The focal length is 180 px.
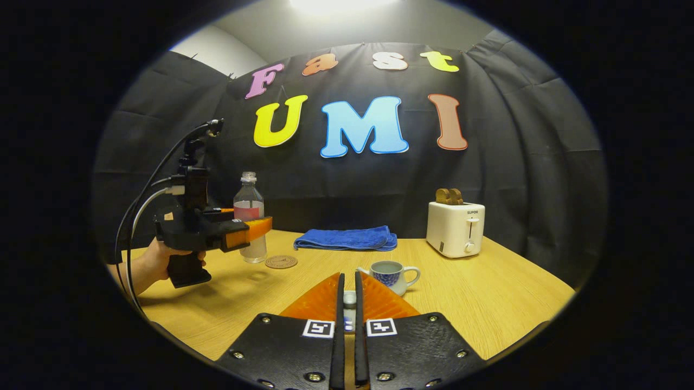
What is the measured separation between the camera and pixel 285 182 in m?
0.737

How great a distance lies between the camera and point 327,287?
0.376ft

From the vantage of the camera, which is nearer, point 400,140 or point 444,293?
point 444,293

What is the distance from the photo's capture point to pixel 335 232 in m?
0.668

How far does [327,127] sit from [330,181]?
0.873 ft

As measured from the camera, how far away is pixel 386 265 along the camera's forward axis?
29.4 cm

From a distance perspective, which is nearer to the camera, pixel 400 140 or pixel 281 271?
pixel 281 271

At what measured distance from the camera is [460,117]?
1.840 feet

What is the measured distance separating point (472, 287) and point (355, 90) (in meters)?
0.900

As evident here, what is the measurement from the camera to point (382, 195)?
2.133ft

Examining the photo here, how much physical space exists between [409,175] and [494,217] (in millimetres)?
424

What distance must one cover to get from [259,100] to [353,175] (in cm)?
79.5

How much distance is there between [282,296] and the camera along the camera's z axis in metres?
0.261

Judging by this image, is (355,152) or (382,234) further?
(355,152)

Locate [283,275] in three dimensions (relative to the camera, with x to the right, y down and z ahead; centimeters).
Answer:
(-15.1, 20.3, 34.9)

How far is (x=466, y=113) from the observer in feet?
1.806

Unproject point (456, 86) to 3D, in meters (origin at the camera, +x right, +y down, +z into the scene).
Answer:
(0.527, -0.621, 0.547)

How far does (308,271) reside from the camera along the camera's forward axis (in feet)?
1.259

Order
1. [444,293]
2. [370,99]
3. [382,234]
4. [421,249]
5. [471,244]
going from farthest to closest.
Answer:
[370,99] → [382,234] → [421,249] → [471,244] → [444,293]

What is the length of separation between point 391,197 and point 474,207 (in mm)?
327

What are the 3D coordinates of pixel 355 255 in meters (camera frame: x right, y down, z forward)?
(0.024, 0.192, 0.493)

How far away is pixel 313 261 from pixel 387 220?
13.49 inches

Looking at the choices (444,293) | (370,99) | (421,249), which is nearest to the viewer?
(444,293)
